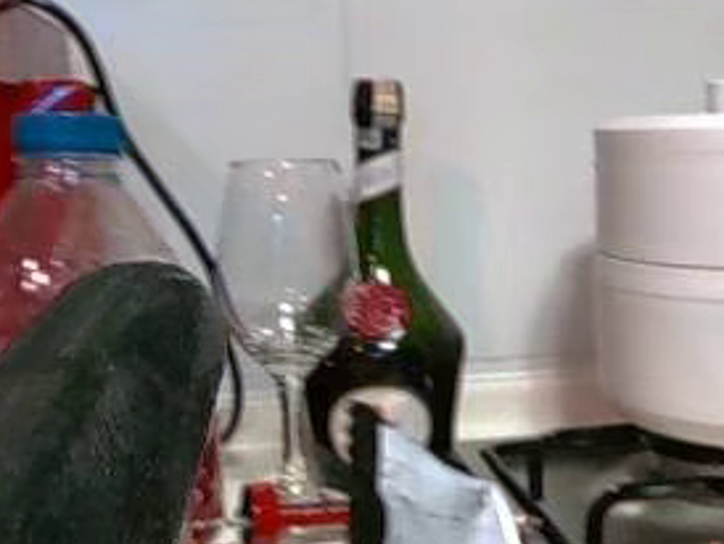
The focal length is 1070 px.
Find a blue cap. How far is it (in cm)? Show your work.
Pixel: (43, 130)
Edge pixels: (11, 134), (122, 134)
Size in the image = 122 - 11 = 111 px
Actual size ≈ 3.0 cm
Depth = focal length · actual size / size in the image = 1070 · 3.0 / 111 = 28.9 cm
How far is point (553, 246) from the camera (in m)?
0.738
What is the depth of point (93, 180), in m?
0.303
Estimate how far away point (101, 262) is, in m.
0.295
